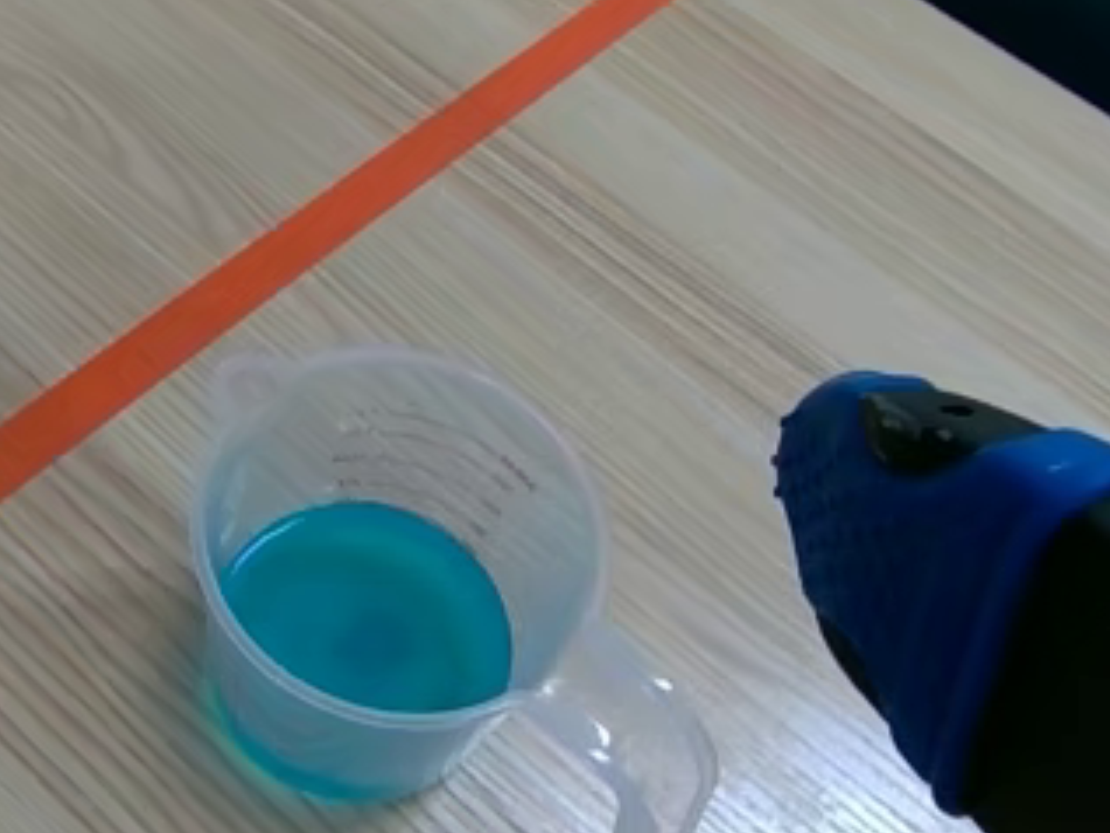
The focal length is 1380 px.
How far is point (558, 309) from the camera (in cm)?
44.7
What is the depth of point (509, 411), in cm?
31.7
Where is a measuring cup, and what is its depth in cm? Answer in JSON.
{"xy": [369, 425], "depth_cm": 32.6}
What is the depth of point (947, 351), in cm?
46.0
